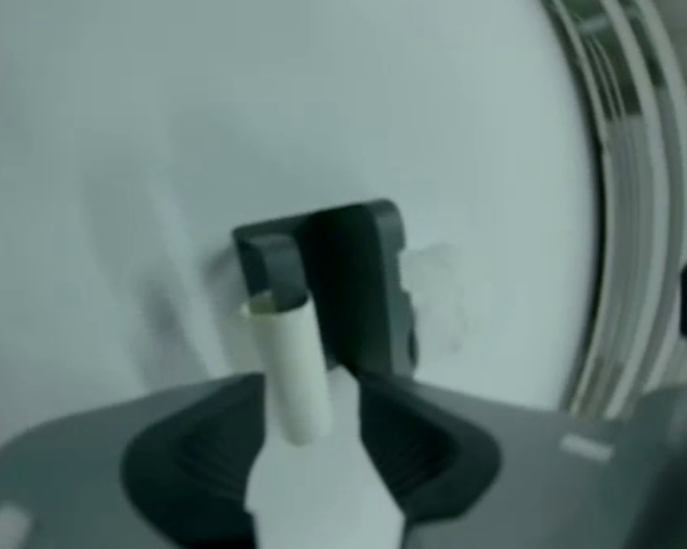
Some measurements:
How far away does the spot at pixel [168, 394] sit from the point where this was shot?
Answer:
6.0 cm
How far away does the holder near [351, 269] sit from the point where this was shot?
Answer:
17.9 cm
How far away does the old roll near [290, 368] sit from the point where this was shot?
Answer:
12.8 cm
